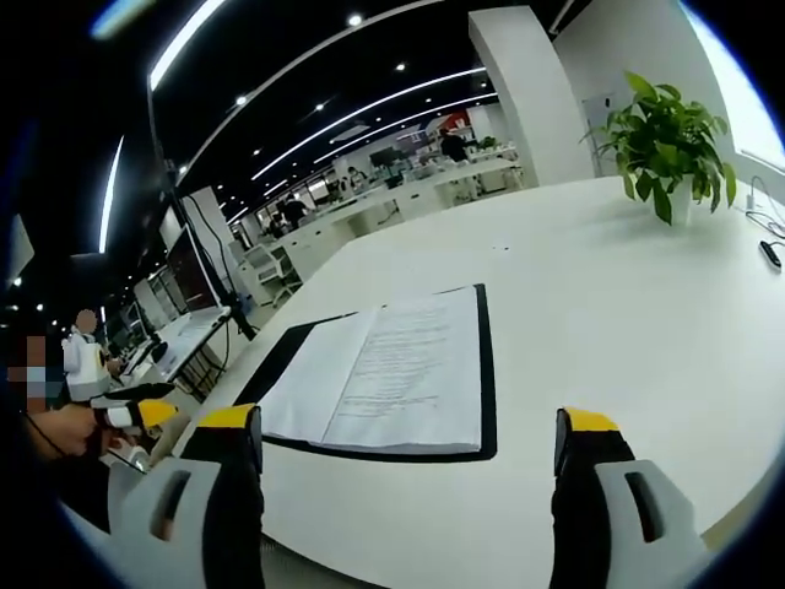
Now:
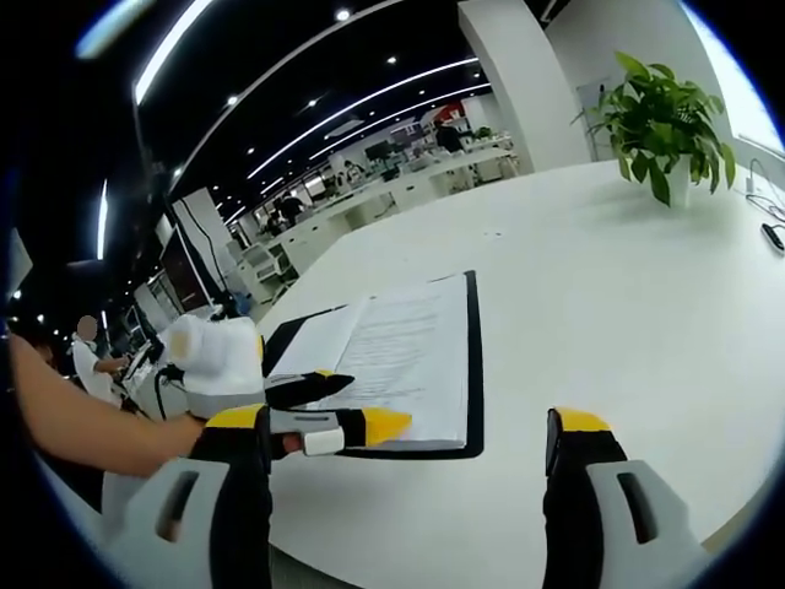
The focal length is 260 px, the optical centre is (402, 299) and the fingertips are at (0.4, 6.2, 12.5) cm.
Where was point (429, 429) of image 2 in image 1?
[445, 434]
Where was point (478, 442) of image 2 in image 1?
[492, 446]
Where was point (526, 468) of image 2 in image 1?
[538, 470]
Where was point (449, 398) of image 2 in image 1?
[464, 405]
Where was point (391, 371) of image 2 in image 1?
[406, 378]
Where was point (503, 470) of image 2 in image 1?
[517, 472]
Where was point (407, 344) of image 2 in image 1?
[421, 353]
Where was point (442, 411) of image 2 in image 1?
[457, 417]
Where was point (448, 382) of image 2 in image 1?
[462, 390]
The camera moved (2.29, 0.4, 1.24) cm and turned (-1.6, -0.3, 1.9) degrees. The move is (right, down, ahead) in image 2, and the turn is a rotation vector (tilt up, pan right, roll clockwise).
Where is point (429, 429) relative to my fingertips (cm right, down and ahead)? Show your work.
Same point in image 1: (445, 434)
Lens distortion: too large to triangulate
Depth by eye ≈ 21.7 cm
Right of the camera ≈ 2.5 cm
Down from the camera ≈ 12.0 cm
From the fingertips = (right, down, depth) − fingertips = (2.5, 12.0, 21.7) − (0.4, 6.2, 12.5) = (2.1, 5.8, 9.2) cm
Between the fingers? no
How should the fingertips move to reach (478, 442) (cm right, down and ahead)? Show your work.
Same point in image 1: (492, 446)
Lens distortion: too large to triangulate
Depth by eye ≈ 19.7 cm
Right of the camera ≈ 6.7 cm
Down from the camera ≈ 12.6 cm
From the fingertips = (right, down, depth) − fingertips = (6.7, 12.6, 19.7) − (0.4, 6.2, 12.5) = (6.3, 6.4, 7.2) cm
Between the fingers? no
